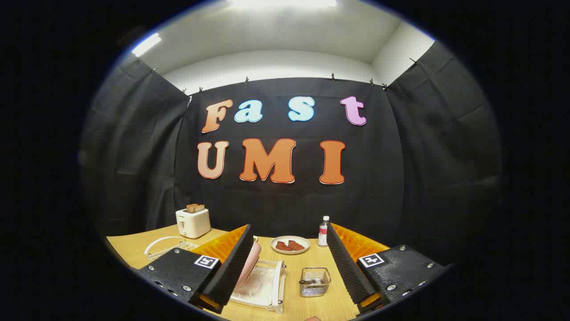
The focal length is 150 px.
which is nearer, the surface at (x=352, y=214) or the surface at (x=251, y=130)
the surface at (x=352, y=214)
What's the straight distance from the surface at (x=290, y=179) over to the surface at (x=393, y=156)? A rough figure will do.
0.74 m
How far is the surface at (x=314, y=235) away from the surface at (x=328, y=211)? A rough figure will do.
0.19 m
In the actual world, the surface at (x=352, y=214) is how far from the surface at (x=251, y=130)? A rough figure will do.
0.91 m
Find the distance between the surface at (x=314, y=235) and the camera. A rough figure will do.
0.79 m
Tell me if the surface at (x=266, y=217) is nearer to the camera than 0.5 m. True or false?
false
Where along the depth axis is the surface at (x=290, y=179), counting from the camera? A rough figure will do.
0.86 m
